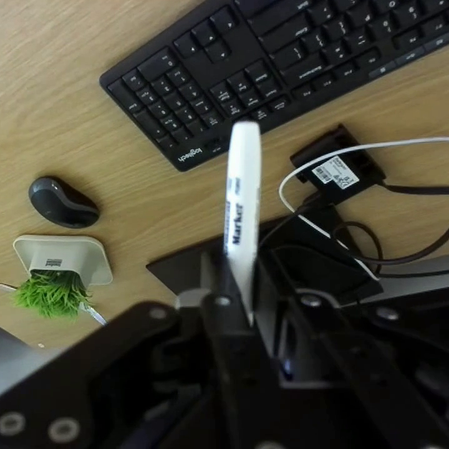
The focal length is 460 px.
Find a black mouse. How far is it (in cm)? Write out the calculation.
Location: (64, 206)
Edge pixels: (31, 184), (91, 224)
Apparent size = sqrt((91 - 31)^2 + (224 - 184)^2) = 72 px
Actual size: about 9.5 cm
Depth = focal length * actual size / apparent size = 460 * 9.5 / 72 = 60.7 cm
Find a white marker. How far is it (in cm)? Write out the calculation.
Location: (242, 214)
Edge pixels: (225, 221), (258, 223)
Apparent size = sqrt((258 - 225)^2 + (223 - 221)^2) = 33 px
Actual size: about 1.1 cm
Depth = focal length * actual size / apparent size = 460 * 1.1 / 33 = 15.3 cm
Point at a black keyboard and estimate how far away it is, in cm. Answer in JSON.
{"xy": [252, 60], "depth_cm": 41.6}
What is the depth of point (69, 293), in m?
0.658
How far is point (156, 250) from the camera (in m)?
0.691
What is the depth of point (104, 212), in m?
0.639
